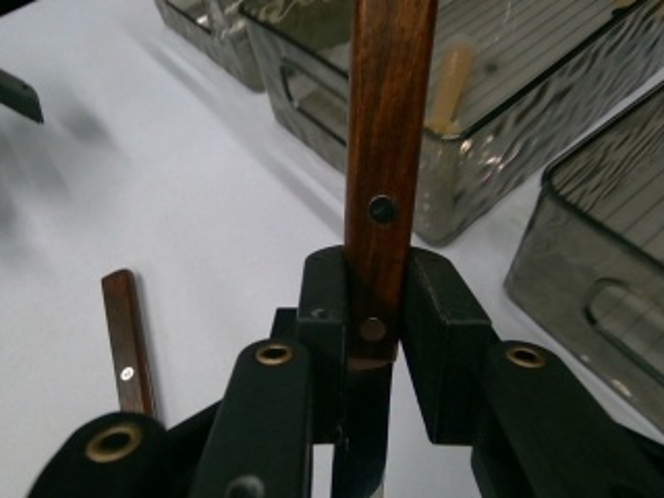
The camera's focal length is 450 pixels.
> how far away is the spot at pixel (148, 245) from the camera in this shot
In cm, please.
about 25.7 cm
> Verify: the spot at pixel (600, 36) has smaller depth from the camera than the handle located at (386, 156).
no
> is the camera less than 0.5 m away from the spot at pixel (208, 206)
yes
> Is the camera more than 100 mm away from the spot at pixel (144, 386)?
yes
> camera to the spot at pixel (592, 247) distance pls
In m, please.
about 0.144 m
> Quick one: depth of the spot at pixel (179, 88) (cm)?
about 33.6 cm
